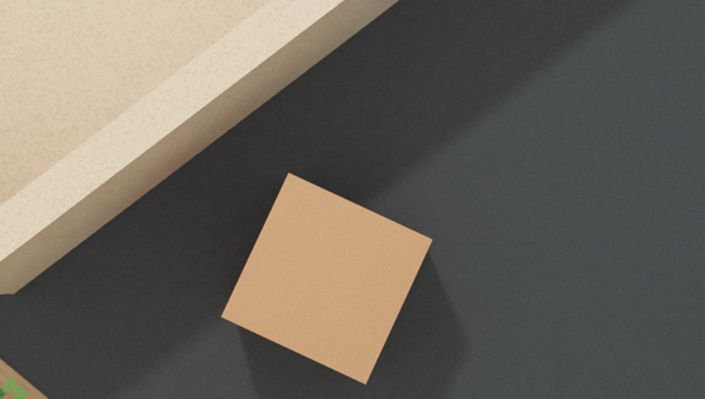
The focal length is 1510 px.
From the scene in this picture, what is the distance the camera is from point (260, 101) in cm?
51.2

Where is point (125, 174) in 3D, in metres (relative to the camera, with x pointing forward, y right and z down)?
(0.456, -0.068, -0.008)

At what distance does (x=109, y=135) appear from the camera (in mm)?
444

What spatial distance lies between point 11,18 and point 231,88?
0.111 m

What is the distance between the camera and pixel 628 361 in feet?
1.690

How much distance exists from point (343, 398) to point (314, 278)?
0.211 ft

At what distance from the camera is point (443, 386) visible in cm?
51.5

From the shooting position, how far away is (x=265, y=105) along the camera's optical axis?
0.520 meters

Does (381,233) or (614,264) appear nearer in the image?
(381,233)

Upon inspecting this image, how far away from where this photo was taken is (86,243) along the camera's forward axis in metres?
0.518

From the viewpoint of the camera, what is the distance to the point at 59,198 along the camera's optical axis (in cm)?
44.3

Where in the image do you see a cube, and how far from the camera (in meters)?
(327, 278), 0.468 meters

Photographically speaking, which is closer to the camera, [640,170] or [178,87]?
[178,87]

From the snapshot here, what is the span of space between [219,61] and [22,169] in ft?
0.350

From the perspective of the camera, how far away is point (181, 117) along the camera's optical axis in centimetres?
44.4

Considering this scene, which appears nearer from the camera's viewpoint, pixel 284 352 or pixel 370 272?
pixel 370 272

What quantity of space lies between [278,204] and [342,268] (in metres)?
0.028

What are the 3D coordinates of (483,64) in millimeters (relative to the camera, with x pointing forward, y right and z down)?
(521, 45, -47)
